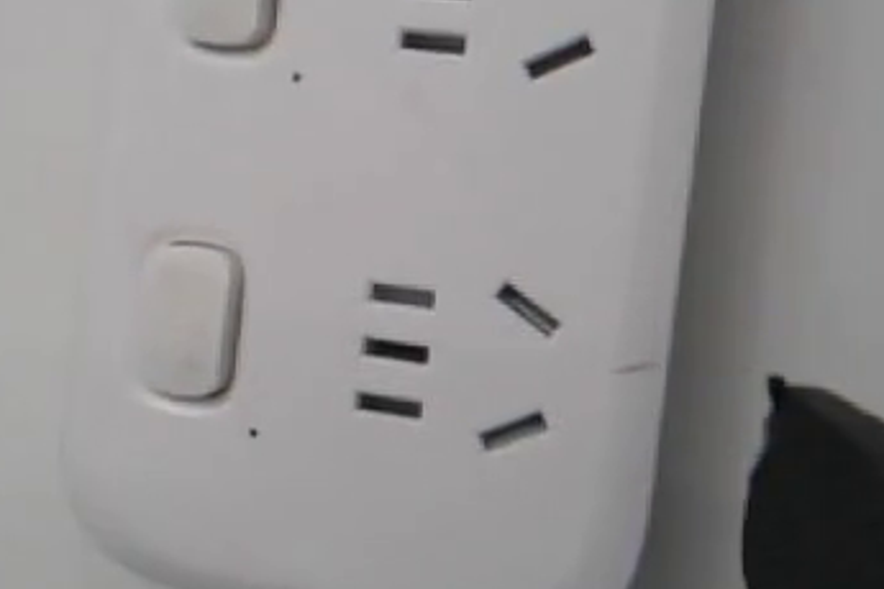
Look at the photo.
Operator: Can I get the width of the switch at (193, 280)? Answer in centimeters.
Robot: 1.2 cm
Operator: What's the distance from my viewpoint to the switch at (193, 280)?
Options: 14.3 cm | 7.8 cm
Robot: 14.3 cm
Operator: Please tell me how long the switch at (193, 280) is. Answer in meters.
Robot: 0.018 m
